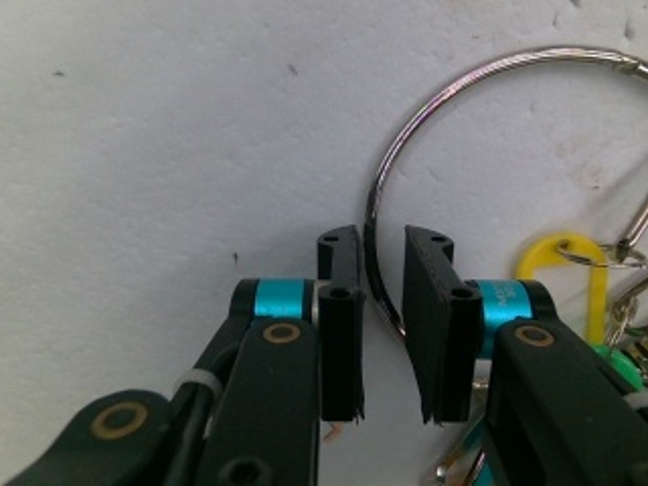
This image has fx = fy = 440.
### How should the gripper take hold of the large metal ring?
It should close its jaws gently around the thin metal band and lift slowly, so that the attached items do not snag.

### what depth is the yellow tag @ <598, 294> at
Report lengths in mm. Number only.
107

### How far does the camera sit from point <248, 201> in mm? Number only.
109

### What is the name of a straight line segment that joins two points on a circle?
A straight line segment that joins two points on a circle is called a chord.

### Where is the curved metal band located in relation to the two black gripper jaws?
Between the two jaws

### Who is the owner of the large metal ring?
The photo does not show who owns the ring, so it is not possible to tell.

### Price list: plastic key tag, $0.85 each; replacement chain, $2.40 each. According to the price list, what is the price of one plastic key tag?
$0.85

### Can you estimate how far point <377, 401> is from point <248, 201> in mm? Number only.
65

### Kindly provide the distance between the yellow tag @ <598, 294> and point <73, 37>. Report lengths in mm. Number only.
140

